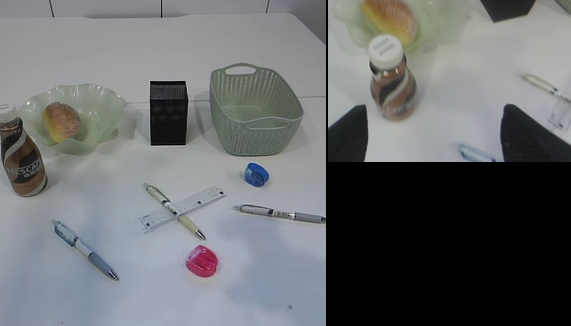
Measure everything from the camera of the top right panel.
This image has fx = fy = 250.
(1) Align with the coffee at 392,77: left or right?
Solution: Left, that's it.
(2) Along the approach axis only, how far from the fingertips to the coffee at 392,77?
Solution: I'd say 12.4 cm.
